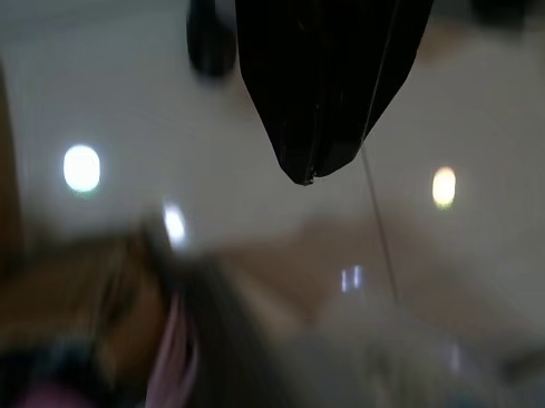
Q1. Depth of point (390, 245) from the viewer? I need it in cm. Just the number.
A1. 79.9

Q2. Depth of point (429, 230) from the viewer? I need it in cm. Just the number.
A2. 82.3

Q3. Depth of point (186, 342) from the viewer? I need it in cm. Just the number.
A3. 39.3

